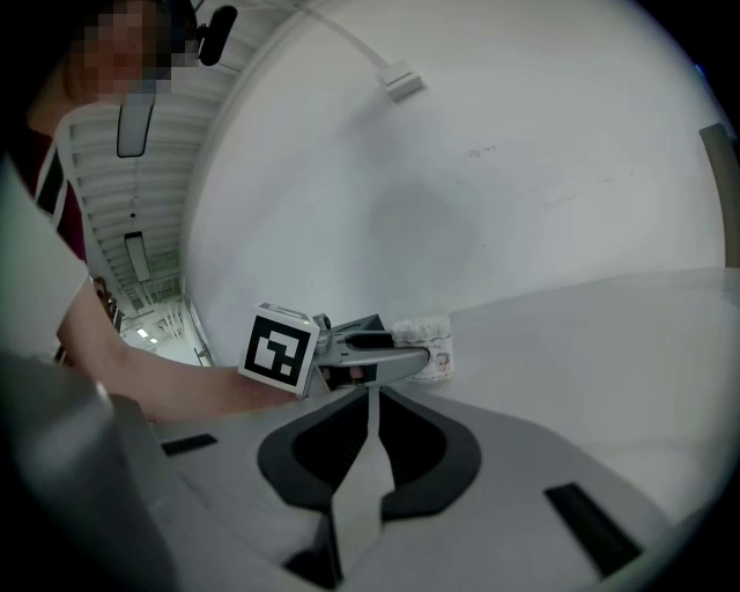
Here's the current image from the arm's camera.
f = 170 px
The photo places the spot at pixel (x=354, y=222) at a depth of 441 millimeters.
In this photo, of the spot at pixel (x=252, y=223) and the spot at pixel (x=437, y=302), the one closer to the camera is the spot at pixel (x=437, y=302).
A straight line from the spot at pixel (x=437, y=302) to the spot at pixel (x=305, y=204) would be 488 millimeters long.
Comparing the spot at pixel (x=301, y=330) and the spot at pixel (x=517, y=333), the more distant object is the spot at pixel (x=517, y=333).
